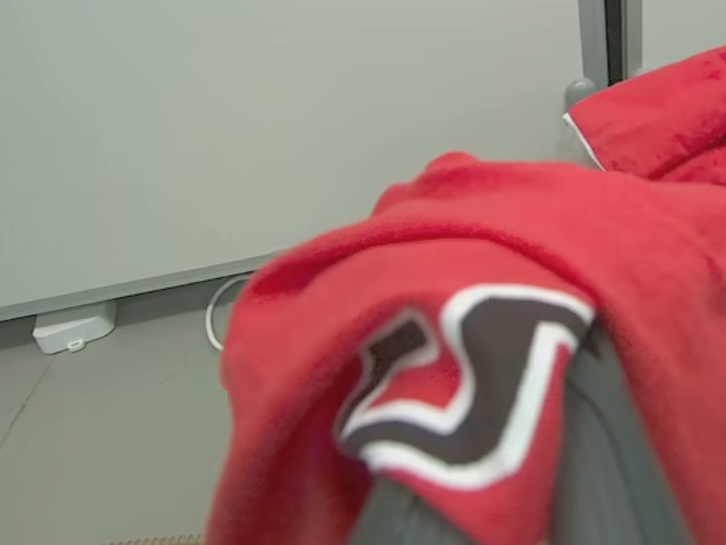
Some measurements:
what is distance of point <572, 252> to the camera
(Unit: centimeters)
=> That's 7.7 centimeters.
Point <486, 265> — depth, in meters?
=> That's 0.077 meters.
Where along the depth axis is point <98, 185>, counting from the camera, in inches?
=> The camera is 33.5 inches from point <98, 185>.
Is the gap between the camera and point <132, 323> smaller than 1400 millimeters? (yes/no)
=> Yes
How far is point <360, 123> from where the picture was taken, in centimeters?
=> Approximately 78.6 centimeters.
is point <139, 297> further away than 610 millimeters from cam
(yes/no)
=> Yes
